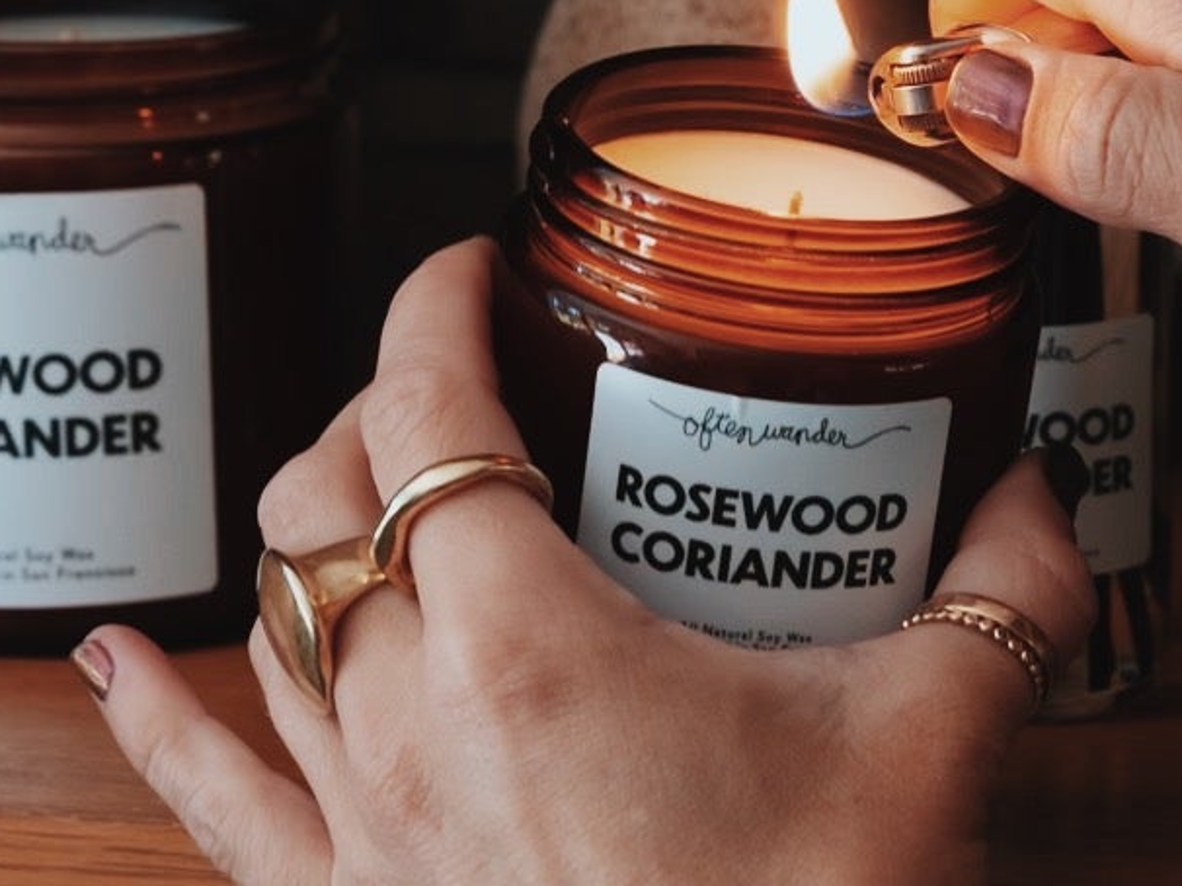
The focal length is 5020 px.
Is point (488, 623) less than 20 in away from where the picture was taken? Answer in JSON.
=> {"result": false}
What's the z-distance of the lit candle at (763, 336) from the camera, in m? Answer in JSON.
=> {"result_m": 0.688}
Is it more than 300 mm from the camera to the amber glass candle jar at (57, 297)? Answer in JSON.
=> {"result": true}
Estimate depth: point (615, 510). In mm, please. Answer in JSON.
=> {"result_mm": 694}
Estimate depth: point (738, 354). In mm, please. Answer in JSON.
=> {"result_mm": 687}
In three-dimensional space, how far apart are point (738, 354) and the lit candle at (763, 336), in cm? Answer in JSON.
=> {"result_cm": 0.4}
